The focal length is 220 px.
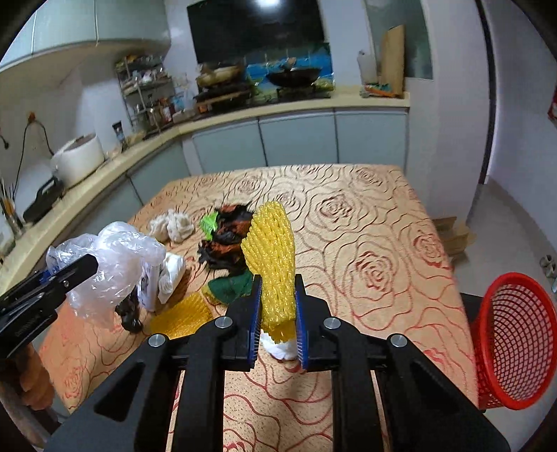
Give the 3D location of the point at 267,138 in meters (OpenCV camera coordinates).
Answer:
(-0.052, -0.432, 1.007)

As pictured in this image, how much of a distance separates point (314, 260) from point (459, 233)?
979 mm

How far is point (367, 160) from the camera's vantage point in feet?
3.338

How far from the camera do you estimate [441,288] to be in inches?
7.82

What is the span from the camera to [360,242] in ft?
0.940

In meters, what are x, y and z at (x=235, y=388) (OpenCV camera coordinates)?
(-0.041, 0.154, 0.161)

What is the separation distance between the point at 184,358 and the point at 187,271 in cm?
25.7

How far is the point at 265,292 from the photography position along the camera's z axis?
0.112 meters

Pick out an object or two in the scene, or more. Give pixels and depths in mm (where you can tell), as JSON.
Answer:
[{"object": "yellow foam net sleeve", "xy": [273, 259]}, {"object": "rice cooker", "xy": [77, 160]}, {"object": "green wad", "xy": [230, 289], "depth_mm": 229}, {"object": "red mesh basket", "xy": [516, 343]}]

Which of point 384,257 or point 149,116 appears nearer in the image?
point 384,257

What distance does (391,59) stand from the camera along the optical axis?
74.8 centimetres

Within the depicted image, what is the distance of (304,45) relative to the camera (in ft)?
3.537

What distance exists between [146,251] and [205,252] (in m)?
0.084

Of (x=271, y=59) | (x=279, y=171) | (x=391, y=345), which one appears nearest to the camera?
(x=391, y=345)

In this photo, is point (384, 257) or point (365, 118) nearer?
point (384, 257)

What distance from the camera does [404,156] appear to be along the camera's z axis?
3.179 ft

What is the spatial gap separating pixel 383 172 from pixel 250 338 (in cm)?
47.0

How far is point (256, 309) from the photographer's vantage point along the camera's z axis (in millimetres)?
89
